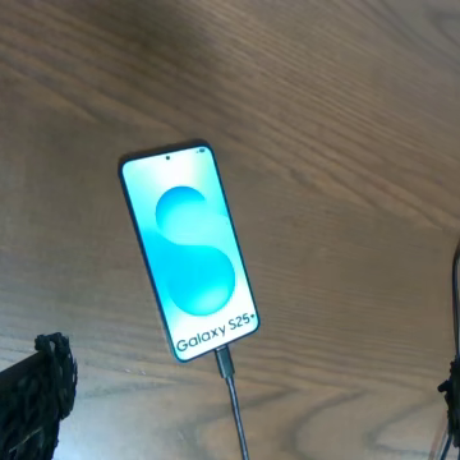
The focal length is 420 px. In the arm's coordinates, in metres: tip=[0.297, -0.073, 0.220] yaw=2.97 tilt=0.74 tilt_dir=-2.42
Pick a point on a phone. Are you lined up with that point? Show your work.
Phone: at (169, 174)
Spot straight below the gripper: (100, 304)
Error right in the image ~ 0.043 m
Error up in the image ~ 0.096 m
Image right, in the arm's axes = (cos(yaw), sin(yaw)) = (cos(2.97), sin(2.97)) = (-0.985, 0.171)
Image up, in the arm's axes = (-sin(yaw), cos(yaw)) = (-0.171, -0.985)
Move = error right * image right + error up * image up = 0.043 * (-0.985, 0.171) + 0.096 * (-0.171, -0.985) = (-0.059, -0.087) m
New position = tip + move = (0.297, -0.073) + (-0.059, -0.087) = (0.238, -0.160) m
Length of the move = sqrt((-0.059)**2 + (-0.087)**2) = 0.105 m
Lined up (within 0.02 m)? 0.105 >= 0.02, so no
